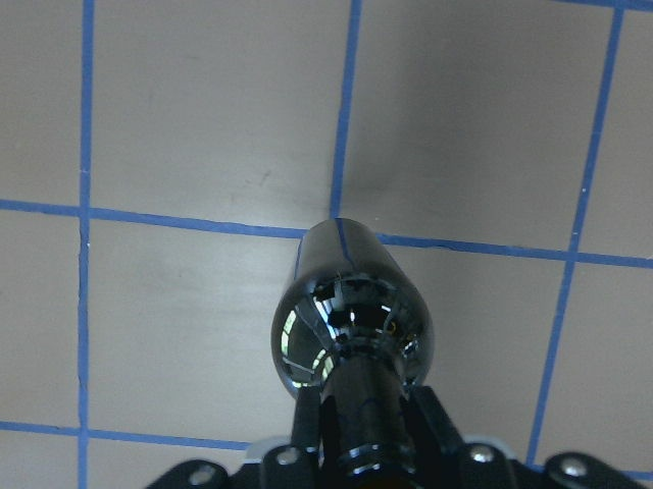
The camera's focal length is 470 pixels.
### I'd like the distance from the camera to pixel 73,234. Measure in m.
It's about 0.462 meters away.

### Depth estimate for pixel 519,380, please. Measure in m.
About 0.498 meters.

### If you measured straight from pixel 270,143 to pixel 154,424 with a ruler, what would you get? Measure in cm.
I get 32.1 centimeters.

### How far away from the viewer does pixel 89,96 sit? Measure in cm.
Its depth is about 43.8 centimeters.

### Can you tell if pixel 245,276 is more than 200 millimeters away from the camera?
yes

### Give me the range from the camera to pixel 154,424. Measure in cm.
That's 50.1 centimeters.

